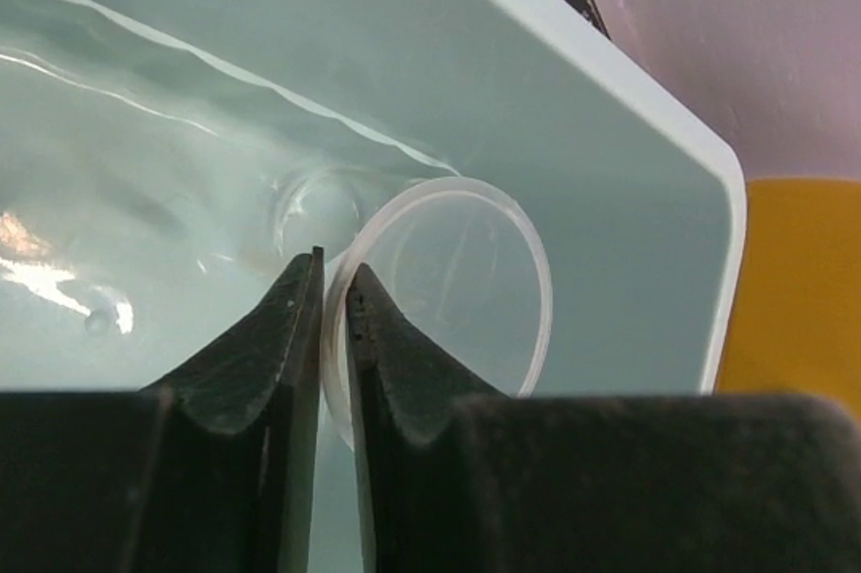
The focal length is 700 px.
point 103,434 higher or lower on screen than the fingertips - Lower.
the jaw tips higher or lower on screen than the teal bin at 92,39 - Lower.
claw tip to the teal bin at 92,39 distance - 11.0 centimetres.
